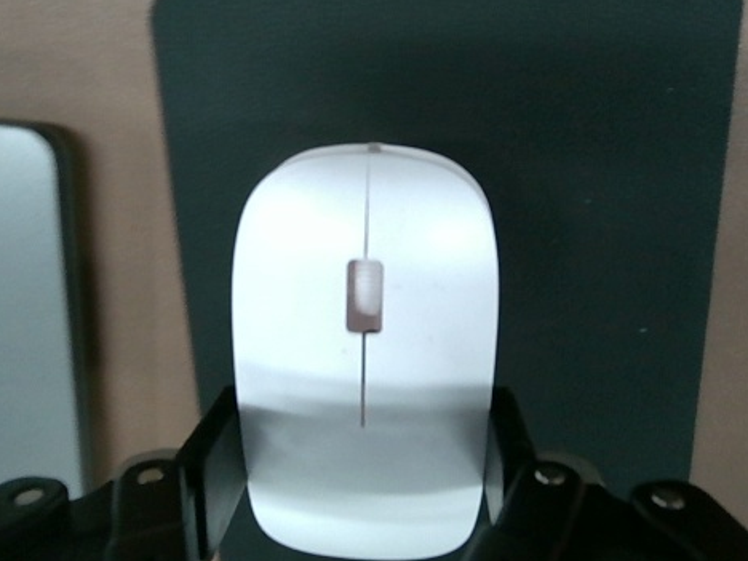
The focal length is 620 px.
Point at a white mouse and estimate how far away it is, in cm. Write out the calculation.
Position in the image: (365, 261)
Endpoints: (234, 351), (494, 351)
Size in the image = 494 - 234 = 260 px
True size ≈ 5.7 cm
Depth = focal length × true size / size in the image = 620 × 5.7 / 260 = 13.6 cm
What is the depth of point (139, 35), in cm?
17.1
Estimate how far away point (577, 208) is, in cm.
18.1
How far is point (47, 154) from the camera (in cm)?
16.9
